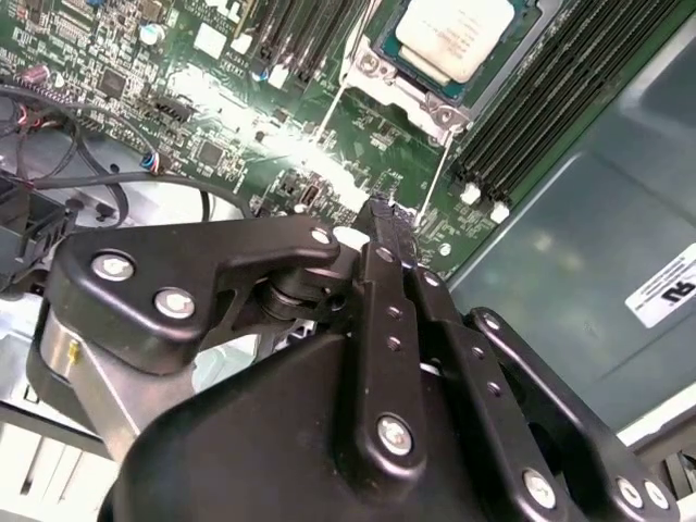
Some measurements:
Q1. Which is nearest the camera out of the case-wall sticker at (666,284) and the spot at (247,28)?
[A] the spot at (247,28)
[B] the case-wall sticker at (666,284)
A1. [B] the case-wall sticker at (666,284)

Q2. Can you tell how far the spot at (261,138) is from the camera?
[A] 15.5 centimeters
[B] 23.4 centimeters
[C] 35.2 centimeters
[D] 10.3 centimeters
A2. [B] 23.4 centimeters

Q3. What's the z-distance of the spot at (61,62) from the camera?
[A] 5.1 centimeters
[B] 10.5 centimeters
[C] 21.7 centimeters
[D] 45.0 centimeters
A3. [C] 21.7 centimeters

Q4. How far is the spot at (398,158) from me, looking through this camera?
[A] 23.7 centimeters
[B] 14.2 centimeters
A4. [A] 23.7 centimeters

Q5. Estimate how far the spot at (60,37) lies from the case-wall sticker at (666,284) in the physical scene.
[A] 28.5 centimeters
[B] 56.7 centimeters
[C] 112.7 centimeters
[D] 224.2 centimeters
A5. [A] 28.5 centimeters

